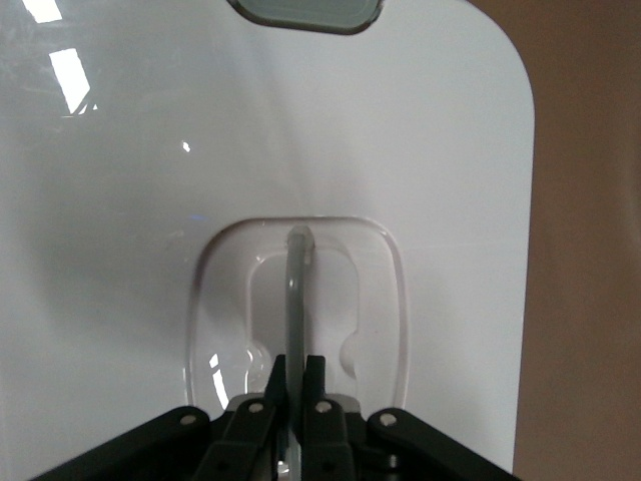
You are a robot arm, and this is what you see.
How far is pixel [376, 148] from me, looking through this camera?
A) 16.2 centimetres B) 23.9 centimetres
A
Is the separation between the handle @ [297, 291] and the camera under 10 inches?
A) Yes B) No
A
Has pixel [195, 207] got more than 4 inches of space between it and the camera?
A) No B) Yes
B
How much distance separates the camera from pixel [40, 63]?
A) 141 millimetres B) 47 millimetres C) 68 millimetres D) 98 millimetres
A
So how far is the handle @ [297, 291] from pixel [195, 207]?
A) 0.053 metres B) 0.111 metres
A
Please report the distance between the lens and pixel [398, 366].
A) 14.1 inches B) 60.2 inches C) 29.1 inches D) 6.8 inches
D
